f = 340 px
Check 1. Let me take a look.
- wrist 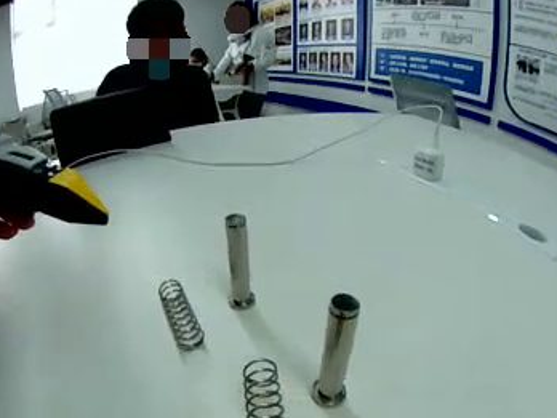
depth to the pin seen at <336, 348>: 5 inches
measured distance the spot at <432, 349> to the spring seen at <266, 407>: 4 inches
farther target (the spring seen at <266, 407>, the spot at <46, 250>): The spot at <46, 250>
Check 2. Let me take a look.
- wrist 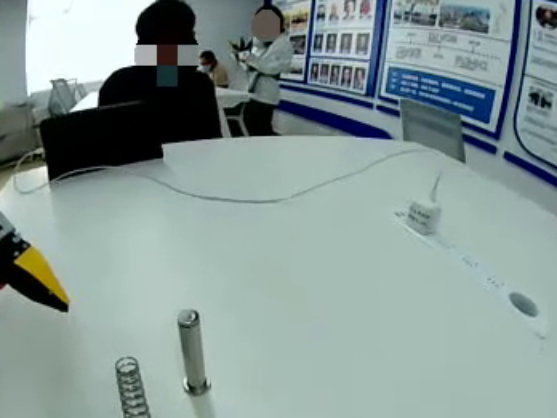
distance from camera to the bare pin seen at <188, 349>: 6 inches
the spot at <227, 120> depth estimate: 92 inches
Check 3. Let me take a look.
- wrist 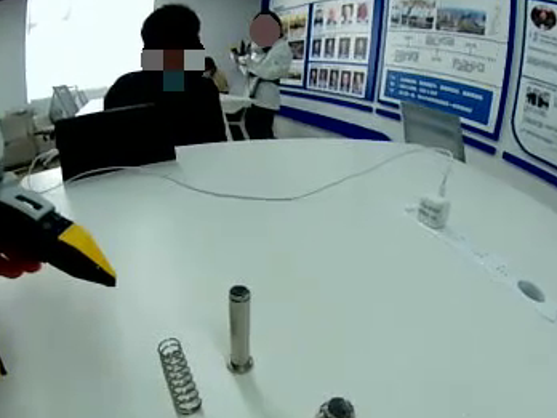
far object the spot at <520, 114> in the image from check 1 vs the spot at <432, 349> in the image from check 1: The spot at <520, 114> in the image from check 1
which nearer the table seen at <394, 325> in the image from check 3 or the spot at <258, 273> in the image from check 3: The table seen at <394, 325> in the image from check 3
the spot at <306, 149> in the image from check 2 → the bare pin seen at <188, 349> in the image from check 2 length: 25 inches
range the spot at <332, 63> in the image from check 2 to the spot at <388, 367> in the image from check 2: 139 inches
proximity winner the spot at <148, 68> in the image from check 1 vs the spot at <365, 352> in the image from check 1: The spot at <365, 352> in the image from check 1
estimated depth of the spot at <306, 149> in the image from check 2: 30 inches
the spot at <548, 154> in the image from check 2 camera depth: 60 inches
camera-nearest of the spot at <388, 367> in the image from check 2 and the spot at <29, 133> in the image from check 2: The spot at <388, 367> in the image from check 2
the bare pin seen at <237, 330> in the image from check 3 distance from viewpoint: 7 inches
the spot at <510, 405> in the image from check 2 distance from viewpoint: 7 inches
